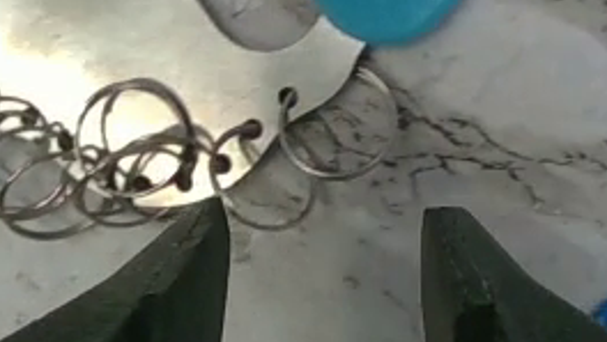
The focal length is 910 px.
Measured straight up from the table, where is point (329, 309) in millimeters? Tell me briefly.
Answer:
Its height is 0 mm.
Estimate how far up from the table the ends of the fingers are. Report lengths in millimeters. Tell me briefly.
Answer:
I'd estimate 35 mm.
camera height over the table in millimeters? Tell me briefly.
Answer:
It's 177 mm up.
